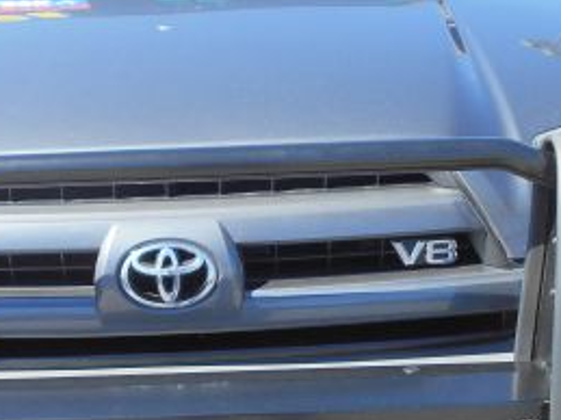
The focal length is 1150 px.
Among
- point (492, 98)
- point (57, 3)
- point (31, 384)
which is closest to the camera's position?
point (31, 384)

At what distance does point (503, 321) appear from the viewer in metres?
1.74

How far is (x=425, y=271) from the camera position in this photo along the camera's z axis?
1.74 meters

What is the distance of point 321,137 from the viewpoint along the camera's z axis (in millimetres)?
1733

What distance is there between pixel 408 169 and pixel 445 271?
251 mm

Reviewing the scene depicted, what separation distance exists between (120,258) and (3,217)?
0.67 feet

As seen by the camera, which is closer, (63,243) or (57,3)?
(63,243)

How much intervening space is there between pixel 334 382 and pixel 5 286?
516 millimetres

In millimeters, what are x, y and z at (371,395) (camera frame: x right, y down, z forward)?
(123, 253, 1579)

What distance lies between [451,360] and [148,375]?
16.8 inches

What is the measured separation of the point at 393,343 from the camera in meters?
1.72

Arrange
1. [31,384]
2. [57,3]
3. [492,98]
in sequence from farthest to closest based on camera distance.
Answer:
[57,3], [492,98], [31,384]

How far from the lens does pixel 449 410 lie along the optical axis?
156 cm

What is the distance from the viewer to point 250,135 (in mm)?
1736

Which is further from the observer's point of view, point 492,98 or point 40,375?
point 492,98

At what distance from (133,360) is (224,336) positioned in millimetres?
139

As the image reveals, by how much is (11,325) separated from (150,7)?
0.86 meters

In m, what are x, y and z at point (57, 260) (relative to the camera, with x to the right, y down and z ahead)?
(-0.34, 0.08, 1.70)

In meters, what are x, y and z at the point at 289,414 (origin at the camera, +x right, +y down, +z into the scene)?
(0.01, 0.28, 1.55)

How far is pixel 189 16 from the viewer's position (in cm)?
221

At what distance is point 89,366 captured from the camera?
165cm

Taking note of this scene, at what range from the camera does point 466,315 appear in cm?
171
